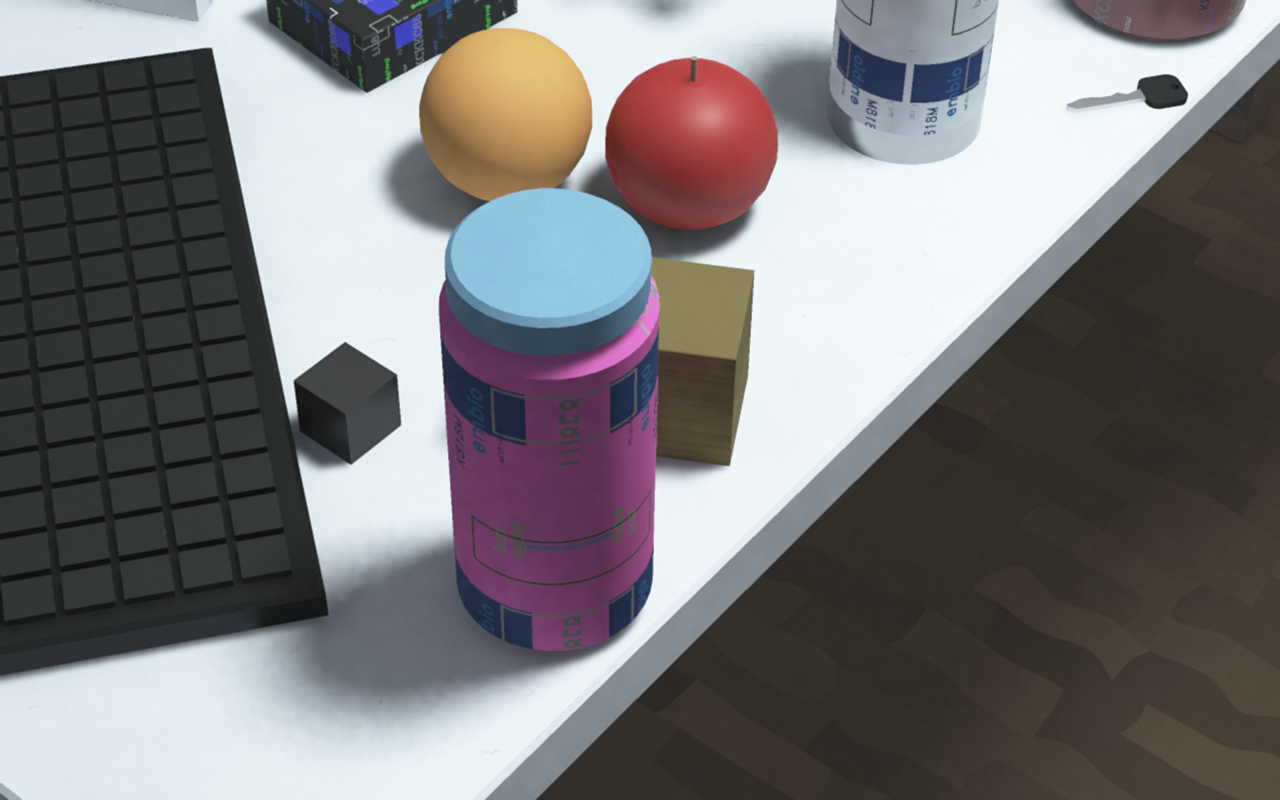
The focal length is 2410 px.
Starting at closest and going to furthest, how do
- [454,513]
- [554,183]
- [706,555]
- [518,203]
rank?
1. [518,203]
2. [454,513]
3. [706,555]
4. [554,183]

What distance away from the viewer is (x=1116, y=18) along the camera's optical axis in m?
1.01

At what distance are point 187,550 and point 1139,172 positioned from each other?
0.42 meters

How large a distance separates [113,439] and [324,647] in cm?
11.0

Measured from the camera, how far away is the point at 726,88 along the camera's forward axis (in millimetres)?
897

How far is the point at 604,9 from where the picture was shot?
3.381ft

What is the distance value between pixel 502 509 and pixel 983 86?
1.061ft

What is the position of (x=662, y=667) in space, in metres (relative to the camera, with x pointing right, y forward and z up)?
(0.008, 0.812, -0.090)

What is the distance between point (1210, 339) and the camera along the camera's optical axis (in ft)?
6.82

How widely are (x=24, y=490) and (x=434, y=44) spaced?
0.29 metres

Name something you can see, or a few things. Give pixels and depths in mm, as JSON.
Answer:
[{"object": "cube", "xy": [348, 402], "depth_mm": 828}, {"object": "ball", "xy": [505, 113], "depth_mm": 893}]

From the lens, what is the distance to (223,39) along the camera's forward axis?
1013 millimetres

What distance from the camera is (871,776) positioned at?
1752 millimetres

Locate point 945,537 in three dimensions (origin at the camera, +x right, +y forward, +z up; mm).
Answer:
(243, 1916, -109)

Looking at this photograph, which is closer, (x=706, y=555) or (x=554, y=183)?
(x=706, y=555)

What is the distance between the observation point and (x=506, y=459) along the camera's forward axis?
28.22 inches

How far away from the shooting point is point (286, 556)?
790 mm
